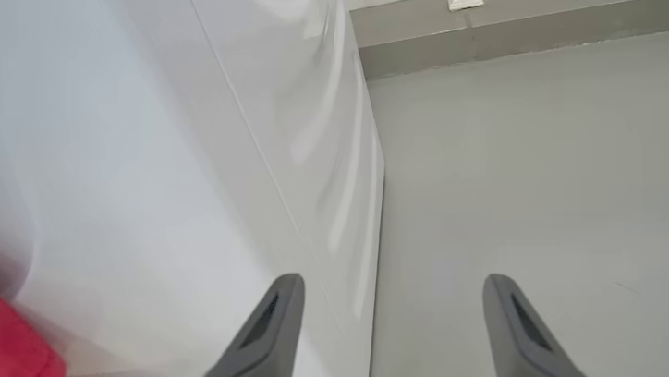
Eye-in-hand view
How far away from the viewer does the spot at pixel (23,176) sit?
238 mm

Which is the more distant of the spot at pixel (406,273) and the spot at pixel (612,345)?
The spot at pixel (406,273)

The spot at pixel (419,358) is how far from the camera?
455 mm

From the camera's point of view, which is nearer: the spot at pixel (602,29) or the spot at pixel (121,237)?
The spot at pixel (121,237)

